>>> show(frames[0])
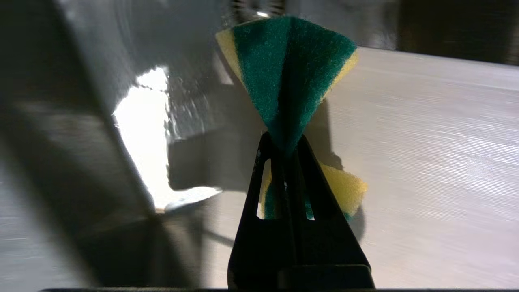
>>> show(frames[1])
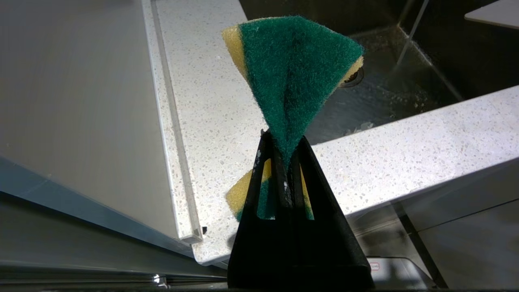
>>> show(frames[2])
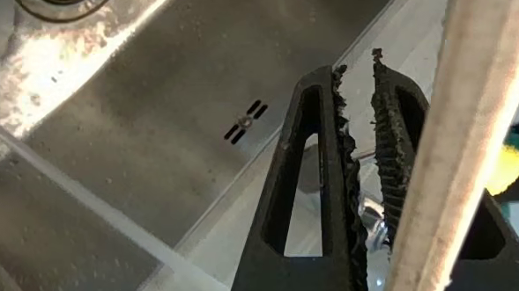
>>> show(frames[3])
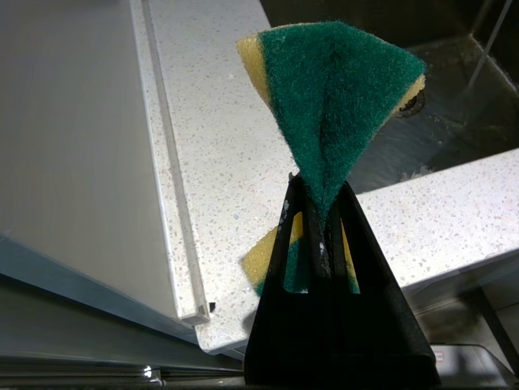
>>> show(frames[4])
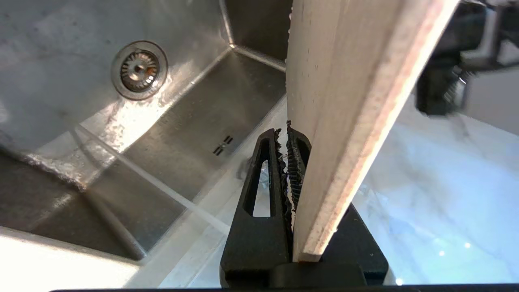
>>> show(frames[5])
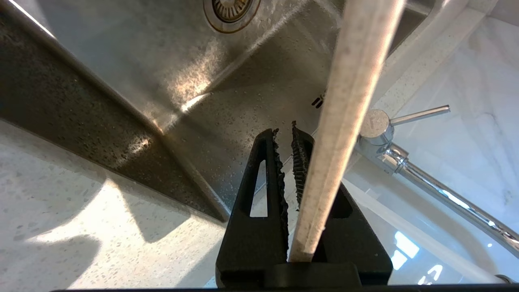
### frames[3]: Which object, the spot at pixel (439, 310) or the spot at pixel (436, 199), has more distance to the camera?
The spot at pixel (439, 310)

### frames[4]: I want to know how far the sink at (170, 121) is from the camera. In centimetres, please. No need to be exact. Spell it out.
Fifty-seven centimetres

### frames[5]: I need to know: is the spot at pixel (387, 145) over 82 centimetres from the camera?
No

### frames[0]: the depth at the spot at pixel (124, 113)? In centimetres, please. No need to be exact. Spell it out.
Thirty-four centimetres

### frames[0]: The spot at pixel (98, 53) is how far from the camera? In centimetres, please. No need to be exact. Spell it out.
Thirty-two centimetres

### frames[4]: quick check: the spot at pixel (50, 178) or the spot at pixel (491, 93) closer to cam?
The spot at pixel (50, 178)

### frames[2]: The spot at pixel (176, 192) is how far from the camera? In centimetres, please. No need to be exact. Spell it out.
Fifty-two centimetres

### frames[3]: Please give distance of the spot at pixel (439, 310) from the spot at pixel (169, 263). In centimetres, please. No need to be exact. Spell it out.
Ninety-five centimetres

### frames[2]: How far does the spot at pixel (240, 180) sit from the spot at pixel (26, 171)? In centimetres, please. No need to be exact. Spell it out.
Twenty centimetres

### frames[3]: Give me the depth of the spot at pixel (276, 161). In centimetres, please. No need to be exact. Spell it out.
Thirty-eight centimetres

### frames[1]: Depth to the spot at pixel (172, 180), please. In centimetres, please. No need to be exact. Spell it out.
Thirty-two centimetres

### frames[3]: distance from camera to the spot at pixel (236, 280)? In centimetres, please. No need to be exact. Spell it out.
Thirty-three centimetres

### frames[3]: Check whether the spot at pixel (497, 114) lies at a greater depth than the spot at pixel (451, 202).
Yes

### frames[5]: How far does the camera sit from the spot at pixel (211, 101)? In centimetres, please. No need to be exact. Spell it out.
Forty-six centimetres

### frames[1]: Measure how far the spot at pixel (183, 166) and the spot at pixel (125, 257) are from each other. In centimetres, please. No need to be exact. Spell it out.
Fourteen centimetres

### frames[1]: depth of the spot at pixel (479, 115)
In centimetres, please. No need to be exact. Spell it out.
Thirty-seven centimetres

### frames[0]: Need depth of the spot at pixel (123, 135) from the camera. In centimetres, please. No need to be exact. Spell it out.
Thirty-five centimetres

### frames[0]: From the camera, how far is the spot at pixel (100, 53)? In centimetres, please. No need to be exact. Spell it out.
Thirty-two centimetres

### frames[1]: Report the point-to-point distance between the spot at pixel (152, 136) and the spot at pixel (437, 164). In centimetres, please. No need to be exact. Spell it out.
Thirty-six centimetres

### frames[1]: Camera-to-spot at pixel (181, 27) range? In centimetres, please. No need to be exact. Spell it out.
Forty-nine centimetres

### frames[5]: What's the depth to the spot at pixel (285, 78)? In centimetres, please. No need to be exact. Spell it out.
Forty-six centimetres

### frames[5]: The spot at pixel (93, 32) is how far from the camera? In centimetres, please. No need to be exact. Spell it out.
Thirty centimetres

